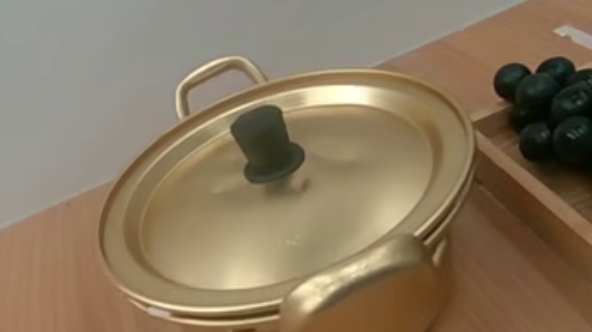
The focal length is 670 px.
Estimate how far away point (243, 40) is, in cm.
47.0
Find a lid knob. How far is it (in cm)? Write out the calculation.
Position in the image: (262, 136)
Opposite edges: (257, 107), (279, 179)
Apparent span = sqrt((279 - 257)**2 + (179 - 107)**2) = 75 px
Actual span ~ 3.2 cm
Distance from the camera = focal length * actual span / apparent span = 670 * 3.2 / 75 = 28.6 cm
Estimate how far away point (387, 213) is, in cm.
25.4
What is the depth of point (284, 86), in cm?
35.6
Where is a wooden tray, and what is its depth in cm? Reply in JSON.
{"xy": [562, 204], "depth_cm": 29.1}
